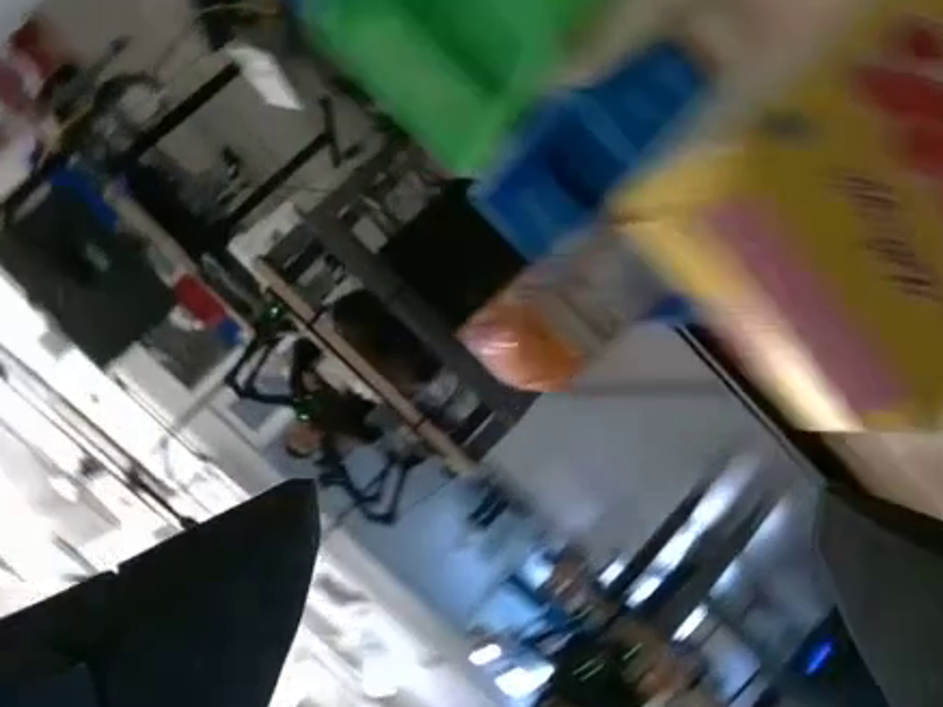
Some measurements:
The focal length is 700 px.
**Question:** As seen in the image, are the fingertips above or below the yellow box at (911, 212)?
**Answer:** Below.

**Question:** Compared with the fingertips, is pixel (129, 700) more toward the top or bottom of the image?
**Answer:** Bottom.

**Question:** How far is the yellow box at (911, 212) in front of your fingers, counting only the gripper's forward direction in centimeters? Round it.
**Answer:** ~4 centimetres.

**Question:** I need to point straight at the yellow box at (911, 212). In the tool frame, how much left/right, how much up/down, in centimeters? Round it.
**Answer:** Right by 7 centimetres and up by 4 centimetres.

